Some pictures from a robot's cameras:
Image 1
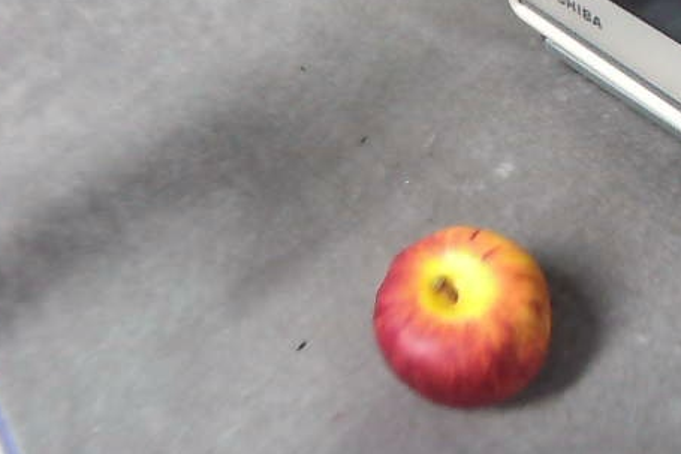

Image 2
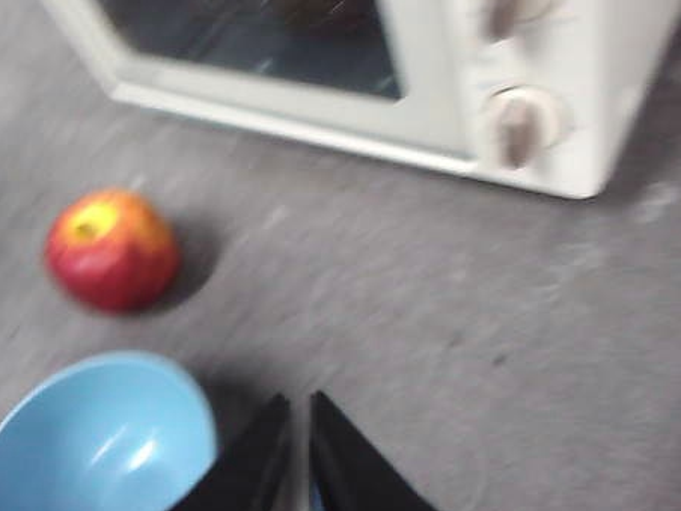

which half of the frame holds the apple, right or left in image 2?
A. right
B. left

B

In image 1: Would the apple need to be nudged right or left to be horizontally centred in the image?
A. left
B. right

A

